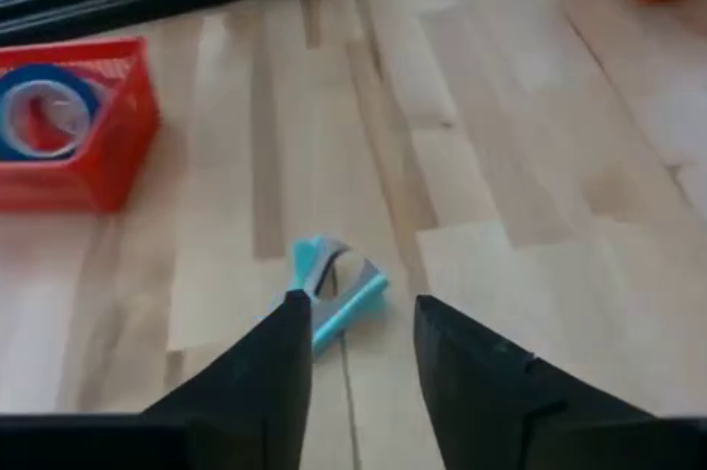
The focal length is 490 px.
- distance from fingertips to the teal stapler remover located at <331, 289>: 0.12 m.
